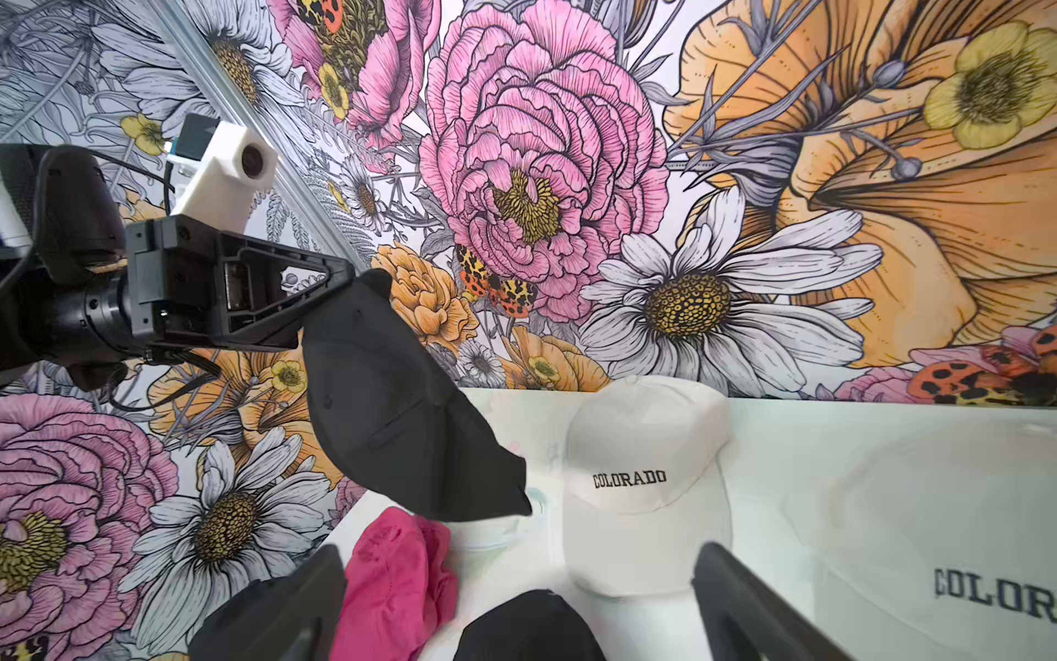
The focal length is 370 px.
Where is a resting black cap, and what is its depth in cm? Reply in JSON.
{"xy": [402, 430], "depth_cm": 22.8}
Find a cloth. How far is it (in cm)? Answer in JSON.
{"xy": [402, 593], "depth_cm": 40.9}
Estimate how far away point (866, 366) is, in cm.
37.9
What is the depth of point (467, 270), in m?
0.601
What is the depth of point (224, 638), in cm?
6.3
